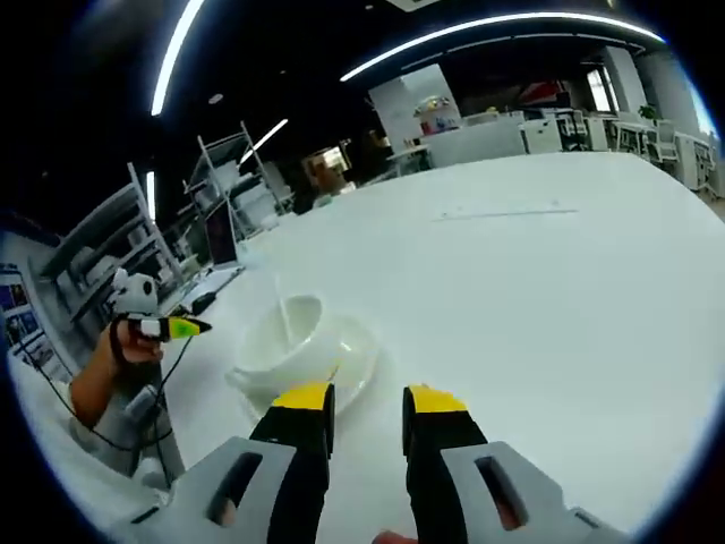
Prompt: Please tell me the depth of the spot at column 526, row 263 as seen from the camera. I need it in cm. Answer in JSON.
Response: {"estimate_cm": 24.0}

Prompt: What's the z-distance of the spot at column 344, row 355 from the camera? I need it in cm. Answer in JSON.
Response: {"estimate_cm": 23.9}

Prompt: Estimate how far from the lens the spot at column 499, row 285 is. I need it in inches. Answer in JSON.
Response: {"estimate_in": 9.2}

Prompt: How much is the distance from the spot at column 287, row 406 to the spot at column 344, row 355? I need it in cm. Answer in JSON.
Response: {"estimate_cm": 16.3}

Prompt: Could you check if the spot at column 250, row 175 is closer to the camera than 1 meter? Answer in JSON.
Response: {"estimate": false}

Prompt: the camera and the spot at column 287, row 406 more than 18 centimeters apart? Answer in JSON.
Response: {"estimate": false}

